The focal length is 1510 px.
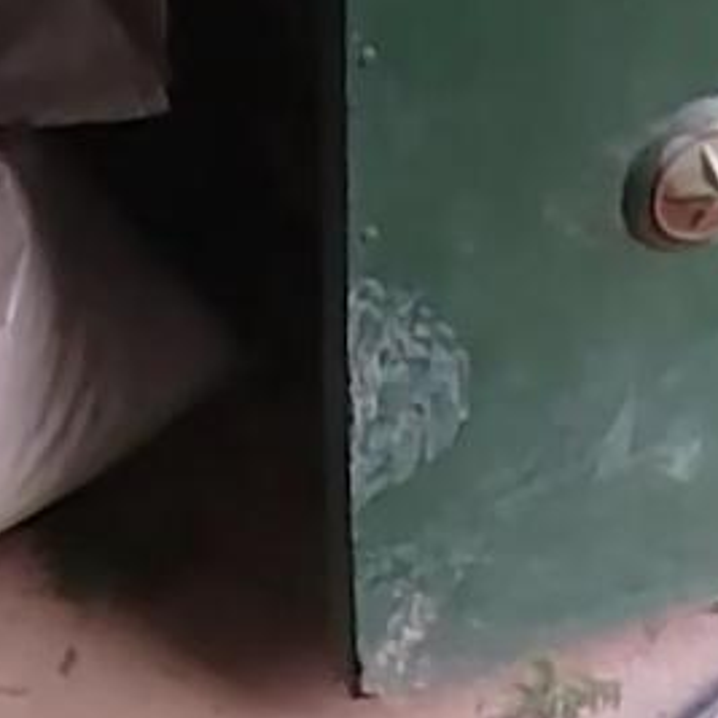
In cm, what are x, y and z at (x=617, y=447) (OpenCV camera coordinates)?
(14.3, 4.9, 86.4)

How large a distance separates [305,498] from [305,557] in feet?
0.176

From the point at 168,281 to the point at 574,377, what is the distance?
16.82 inches

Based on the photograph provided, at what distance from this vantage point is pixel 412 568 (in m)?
0.851

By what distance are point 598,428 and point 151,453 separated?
0.374 m

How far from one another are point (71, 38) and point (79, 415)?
248mm

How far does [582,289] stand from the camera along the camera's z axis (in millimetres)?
785

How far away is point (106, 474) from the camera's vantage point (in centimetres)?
108.7

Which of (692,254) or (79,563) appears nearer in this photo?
(692,254)

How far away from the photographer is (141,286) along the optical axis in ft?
3.711

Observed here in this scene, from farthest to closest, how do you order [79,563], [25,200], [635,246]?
[79,563], [25,200], [635,246]

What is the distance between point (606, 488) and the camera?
0.879 metres

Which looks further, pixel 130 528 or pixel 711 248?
pixel 130 528

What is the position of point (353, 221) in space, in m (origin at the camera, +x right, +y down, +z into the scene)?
(-0.002, -0.064, 0.709)

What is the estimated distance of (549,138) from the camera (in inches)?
28.19

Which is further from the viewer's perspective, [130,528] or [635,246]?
[130,528]

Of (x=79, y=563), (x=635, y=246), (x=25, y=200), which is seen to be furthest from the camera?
(x=79, y=563)

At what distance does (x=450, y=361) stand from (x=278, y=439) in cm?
35.3

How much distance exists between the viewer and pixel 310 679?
968mm

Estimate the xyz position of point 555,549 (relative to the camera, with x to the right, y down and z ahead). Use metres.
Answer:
(0.111, 0.108, 0.889)

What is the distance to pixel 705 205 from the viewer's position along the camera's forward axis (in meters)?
0.774

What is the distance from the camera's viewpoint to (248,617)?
101.8cm

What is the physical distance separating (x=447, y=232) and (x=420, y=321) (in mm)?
55
